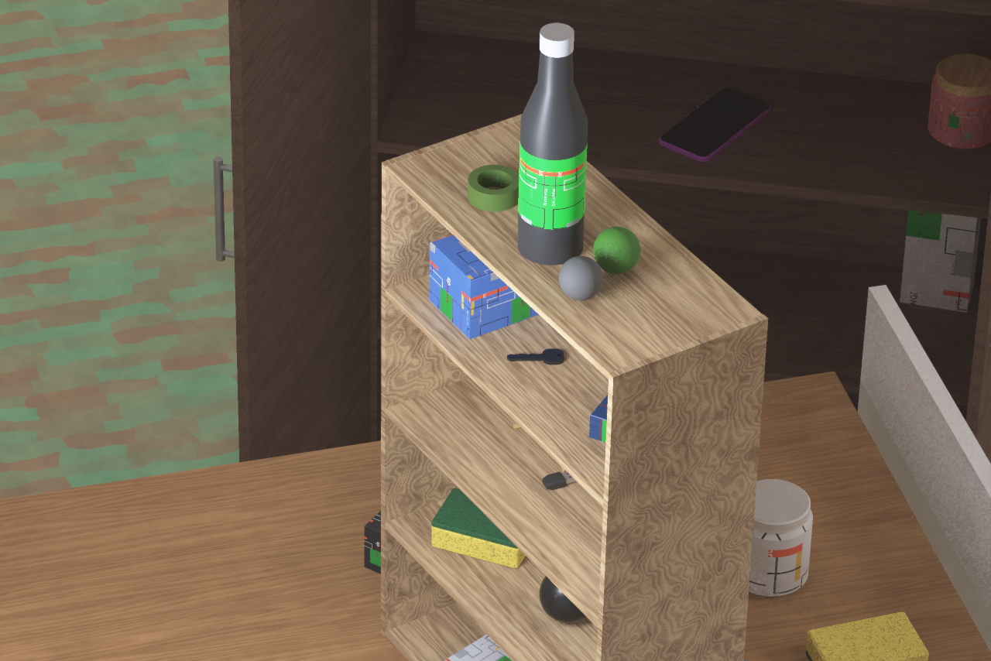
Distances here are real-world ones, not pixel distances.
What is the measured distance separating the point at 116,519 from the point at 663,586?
0.786 m

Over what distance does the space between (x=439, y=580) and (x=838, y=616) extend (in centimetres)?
45.5

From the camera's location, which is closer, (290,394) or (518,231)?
(518,231)

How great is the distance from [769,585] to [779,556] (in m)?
0.040

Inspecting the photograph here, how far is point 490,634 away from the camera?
13.133ft

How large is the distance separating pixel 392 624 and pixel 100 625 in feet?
0.982

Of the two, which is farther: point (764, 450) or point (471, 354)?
point (764, 450)

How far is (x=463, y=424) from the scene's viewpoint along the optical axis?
4028 mm

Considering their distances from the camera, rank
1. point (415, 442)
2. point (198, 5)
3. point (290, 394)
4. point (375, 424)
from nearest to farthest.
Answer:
point (415, 442)
point (290, 394)
point (375, 424)
point (198, 5)

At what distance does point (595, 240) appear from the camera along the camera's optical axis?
373.3 cm

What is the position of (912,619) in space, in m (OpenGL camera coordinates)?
(0.429, -0.297, -4.259)

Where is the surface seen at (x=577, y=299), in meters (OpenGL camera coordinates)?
(0.074, 0.027, -3.700)

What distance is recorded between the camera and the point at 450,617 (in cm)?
423.8

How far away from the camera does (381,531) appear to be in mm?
4145

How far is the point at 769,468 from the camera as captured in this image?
4454 millimetres

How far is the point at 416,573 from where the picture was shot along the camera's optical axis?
165.28 inches

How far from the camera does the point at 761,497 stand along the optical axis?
4.255 m
